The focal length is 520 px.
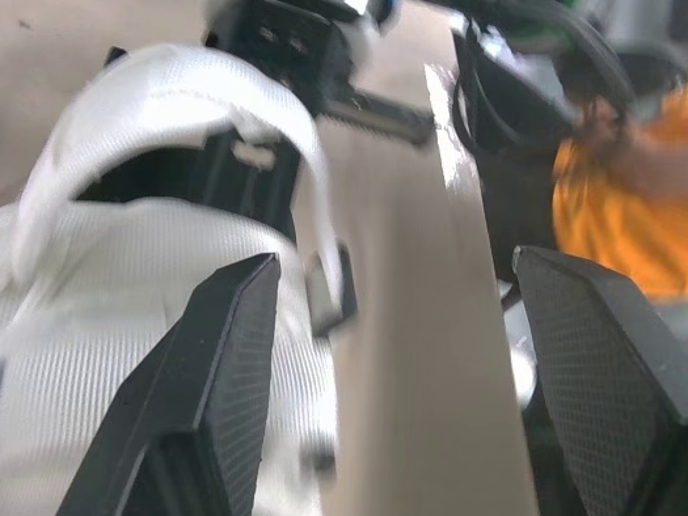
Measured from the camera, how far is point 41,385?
0.097 meters

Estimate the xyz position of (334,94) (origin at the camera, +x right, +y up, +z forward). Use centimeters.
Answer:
(-0.3, 5.4, 17.0)

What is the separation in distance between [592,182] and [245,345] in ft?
3.097

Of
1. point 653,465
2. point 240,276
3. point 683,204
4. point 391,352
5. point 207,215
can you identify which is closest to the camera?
point 653,465

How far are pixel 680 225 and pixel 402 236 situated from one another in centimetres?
77.1

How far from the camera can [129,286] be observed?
119 mm

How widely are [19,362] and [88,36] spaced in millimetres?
199

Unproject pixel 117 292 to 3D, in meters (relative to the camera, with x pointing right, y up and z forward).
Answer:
(-0.051, -0.008, 0.117)

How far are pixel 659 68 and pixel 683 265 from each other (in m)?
0.673

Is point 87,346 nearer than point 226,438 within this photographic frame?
No

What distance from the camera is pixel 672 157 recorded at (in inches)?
33.36

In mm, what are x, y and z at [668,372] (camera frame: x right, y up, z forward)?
(39, -14, 61)

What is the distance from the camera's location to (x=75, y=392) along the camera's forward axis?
0.319ft

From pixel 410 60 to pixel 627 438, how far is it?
360 millimetres

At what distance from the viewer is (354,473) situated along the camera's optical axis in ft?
0.639

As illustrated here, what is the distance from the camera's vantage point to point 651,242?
85.2 centimetres

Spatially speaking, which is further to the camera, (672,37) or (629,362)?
(672,37)

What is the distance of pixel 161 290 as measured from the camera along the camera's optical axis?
0.120m

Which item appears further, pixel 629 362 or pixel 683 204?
pixel 683 204

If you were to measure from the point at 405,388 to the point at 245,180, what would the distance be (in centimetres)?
12.1

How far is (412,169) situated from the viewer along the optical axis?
0.313 metres

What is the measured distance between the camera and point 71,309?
111mm

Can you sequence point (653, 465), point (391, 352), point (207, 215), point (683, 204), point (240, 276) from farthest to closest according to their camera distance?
point (683, 204) > point (391, 352) > point (207, 215) > point (240, 276) > point (653, 465)
